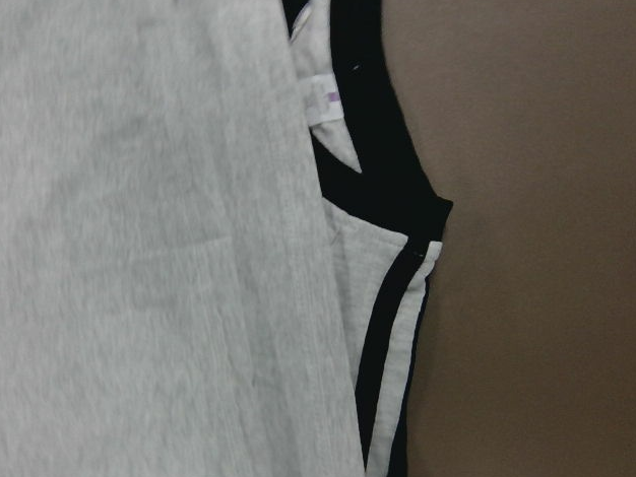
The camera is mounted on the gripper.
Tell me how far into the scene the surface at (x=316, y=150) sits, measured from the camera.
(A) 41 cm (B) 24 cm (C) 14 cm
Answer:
(B)
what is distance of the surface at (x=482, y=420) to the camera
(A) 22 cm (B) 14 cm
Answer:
(A)
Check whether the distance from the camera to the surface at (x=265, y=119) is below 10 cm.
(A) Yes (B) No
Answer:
(B)
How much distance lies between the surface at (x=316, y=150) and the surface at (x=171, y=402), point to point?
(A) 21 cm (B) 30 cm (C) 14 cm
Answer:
(C)
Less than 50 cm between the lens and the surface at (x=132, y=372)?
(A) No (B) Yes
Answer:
(B)
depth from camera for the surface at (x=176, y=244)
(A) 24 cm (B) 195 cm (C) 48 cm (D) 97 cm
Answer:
(A)
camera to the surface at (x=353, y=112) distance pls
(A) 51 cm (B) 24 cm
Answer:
(B)
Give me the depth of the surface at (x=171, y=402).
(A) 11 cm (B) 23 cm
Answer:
(B)
